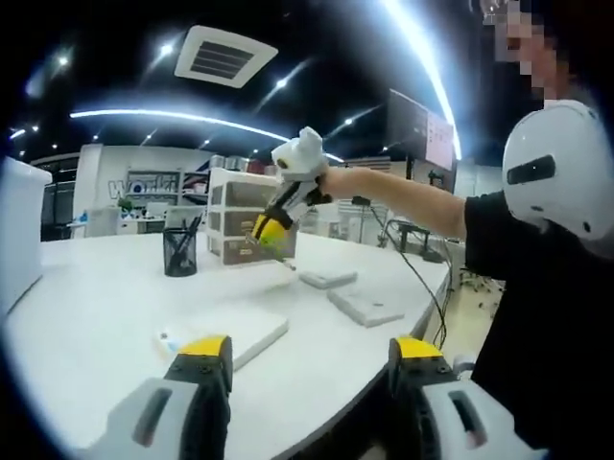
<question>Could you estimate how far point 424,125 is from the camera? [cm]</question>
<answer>87.4</answer>
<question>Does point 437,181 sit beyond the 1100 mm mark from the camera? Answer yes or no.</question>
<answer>Yes</answer>
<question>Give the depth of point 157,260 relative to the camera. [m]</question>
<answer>0.448</answer>
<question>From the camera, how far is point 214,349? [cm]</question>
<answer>8.3</answer>
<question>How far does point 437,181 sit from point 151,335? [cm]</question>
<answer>228.2</answer>
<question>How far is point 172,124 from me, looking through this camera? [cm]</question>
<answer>297.6</answer>
